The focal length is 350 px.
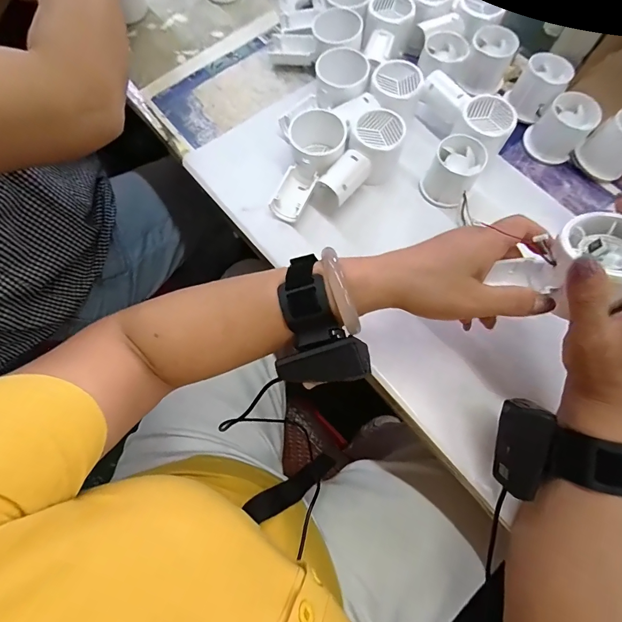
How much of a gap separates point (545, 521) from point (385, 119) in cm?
38.8

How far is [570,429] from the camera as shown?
0.871ft

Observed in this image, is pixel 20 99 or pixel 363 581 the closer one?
pixel 20 99

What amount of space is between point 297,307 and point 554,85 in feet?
1.305

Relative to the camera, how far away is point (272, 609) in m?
0.203

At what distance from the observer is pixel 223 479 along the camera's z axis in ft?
1.216

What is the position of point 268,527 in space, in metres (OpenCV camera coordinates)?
(-0.040, 0.204, 0.333)

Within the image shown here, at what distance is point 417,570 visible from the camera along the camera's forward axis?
37.2 centimetres

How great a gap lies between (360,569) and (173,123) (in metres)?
0.568

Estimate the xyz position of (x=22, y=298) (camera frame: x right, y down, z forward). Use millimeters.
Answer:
(-369, -16, 454)

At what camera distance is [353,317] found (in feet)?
0.851

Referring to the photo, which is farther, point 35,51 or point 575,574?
point 35,51

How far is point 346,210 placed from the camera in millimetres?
387

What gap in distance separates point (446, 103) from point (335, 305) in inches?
11.84

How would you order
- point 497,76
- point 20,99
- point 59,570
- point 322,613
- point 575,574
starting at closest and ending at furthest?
point 59,570 < point 322,613 < point 575,574 < point 20,99 < point 497,76

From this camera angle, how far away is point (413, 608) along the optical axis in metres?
0.367

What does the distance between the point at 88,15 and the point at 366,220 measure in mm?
318

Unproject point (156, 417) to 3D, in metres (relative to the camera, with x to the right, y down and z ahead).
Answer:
(-0.218, 0.150, 0.499)

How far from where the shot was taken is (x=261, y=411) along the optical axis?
0.508 metres

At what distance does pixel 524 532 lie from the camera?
0.904ft

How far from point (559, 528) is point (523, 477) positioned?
0.038 metres

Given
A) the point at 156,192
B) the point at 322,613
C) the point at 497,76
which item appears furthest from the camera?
the point at 156,192

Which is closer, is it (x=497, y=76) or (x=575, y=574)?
(x=575, y=574)
